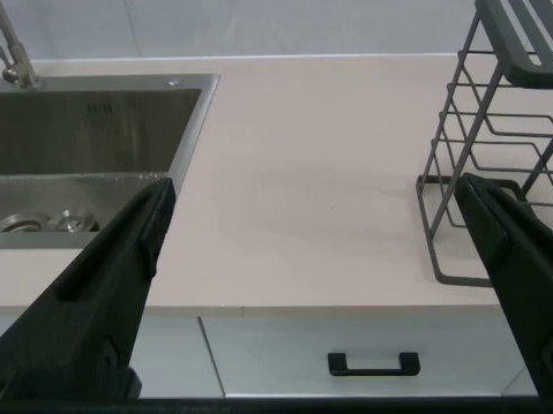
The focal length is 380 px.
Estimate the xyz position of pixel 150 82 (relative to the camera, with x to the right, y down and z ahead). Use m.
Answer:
(-0.221, -0.219, 0.670)

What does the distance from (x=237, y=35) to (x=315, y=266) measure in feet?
1.808

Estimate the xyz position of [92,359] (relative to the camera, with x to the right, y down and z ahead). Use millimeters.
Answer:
(-36, 30, 75)

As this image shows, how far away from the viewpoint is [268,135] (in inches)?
21.22

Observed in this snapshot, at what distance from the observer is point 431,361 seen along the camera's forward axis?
1.414 ft

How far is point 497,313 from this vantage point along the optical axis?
330mm

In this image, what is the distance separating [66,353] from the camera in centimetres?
6.8

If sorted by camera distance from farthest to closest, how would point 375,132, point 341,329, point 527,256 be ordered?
point 375,132, point 341,329, point 527,256

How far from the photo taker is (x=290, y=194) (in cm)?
44.3

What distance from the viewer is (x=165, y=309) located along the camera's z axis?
0.338m

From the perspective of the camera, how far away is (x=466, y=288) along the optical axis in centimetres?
33.9

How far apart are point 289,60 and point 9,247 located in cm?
56.4

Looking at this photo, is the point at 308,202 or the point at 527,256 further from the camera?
the point at 308,202

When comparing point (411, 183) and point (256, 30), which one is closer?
point (411, 183)

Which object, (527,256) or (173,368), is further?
(173,368)

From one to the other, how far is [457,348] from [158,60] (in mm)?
714

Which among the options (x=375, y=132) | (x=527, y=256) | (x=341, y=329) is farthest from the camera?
(x=375, y=132)

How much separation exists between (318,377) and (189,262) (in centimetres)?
22.4

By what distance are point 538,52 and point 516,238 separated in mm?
206

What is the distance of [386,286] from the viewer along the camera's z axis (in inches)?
13.55

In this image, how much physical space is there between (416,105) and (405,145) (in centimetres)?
12.7

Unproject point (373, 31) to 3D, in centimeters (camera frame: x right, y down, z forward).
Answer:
(19.0, -34.5, 73.6)

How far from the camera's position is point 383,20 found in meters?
0.724
